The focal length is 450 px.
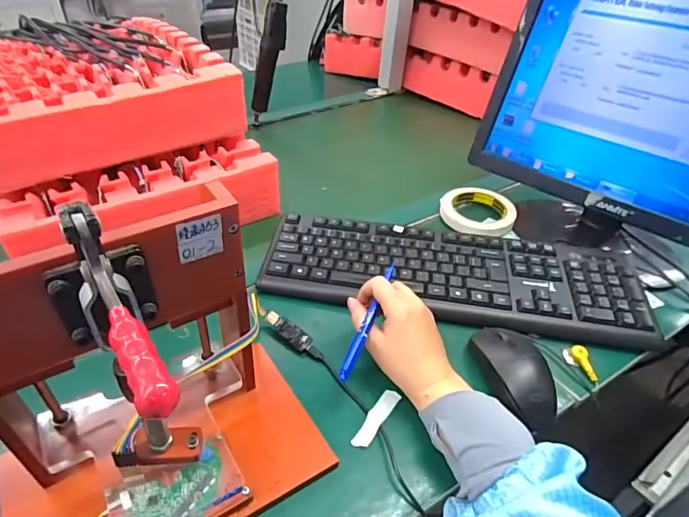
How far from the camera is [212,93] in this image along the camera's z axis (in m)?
0.596

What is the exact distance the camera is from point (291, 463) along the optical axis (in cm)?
37.1

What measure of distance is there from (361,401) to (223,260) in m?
0.208

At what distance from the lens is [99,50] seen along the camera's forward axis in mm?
678

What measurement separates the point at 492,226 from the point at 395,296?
0.995ft

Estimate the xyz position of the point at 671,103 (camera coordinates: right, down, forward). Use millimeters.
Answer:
(358, -170, 543)

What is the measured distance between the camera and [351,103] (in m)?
1.069

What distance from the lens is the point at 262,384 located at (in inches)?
16.73

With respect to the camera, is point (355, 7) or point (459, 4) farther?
point (355, 7)

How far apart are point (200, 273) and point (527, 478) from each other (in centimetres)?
27.7

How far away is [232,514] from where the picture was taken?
13.03 inches

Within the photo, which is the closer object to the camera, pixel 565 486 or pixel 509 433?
pixel 565 486

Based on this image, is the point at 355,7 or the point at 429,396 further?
the point at 355,7

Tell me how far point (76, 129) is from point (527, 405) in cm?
57.7

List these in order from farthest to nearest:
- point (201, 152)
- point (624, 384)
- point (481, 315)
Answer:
1. point (624, 384)
2. point (201, 152)
3. point (481, 315)

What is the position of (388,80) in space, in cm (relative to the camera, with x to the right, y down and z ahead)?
(9.9, -41.8, 109.4)

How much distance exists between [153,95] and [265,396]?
1.319ft

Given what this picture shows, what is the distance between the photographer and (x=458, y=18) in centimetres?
97.4

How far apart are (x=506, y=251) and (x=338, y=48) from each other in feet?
2.736

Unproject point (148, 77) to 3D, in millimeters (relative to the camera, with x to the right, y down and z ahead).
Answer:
(-272, -249, 604)

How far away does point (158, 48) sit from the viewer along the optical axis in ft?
2.312

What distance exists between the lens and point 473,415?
0.386 metres

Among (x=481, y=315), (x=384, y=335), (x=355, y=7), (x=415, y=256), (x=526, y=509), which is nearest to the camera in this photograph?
(x=526, y=509)
